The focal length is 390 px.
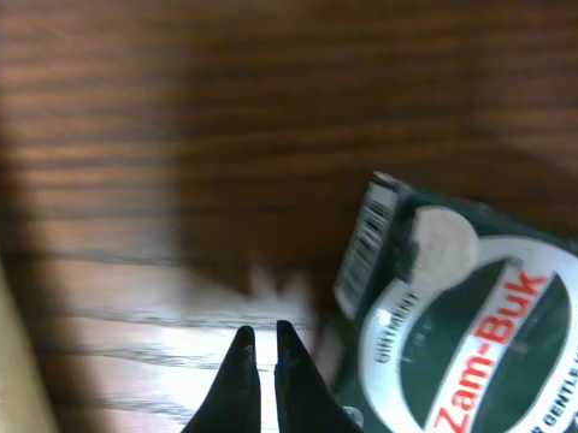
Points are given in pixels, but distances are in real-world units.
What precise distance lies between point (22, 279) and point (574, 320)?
14.1cm

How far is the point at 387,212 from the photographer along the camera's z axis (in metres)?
0.09

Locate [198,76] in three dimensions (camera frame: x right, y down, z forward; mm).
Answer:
(-24, -36, 99)

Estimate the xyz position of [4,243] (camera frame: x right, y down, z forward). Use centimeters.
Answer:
(-8.2, 0.8, 10.5)

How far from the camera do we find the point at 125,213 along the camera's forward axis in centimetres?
10.5

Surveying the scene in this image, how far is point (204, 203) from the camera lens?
0.11 meters

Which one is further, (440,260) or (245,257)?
(245,257)

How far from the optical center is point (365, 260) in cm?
9.8

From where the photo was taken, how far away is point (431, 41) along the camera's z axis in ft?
0.33

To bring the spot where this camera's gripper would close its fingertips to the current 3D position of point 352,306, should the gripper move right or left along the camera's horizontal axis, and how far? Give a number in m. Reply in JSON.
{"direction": "right", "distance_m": 0.024}

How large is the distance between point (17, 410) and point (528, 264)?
0.12 meters

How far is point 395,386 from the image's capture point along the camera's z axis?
0.09 m

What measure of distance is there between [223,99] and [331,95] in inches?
1.11

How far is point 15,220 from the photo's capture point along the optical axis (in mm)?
104

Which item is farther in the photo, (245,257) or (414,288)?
(245,257)

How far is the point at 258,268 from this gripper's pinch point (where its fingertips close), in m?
0.03

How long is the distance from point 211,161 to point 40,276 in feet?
0.20

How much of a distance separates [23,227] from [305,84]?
8.8cm

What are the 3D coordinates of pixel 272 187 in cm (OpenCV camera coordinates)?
(-0.5, -0.8, 10.6)

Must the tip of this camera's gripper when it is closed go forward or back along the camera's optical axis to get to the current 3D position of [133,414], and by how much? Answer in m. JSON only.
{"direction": "forward", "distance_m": 0.023}

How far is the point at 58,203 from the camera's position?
10.3 cm

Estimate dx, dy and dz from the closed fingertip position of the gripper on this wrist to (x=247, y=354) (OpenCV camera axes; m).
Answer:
(0.001, -0.007, -0.019)

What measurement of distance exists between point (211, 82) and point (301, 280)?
5.9 cm

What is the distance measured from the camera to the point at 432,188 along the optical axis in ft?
0.35
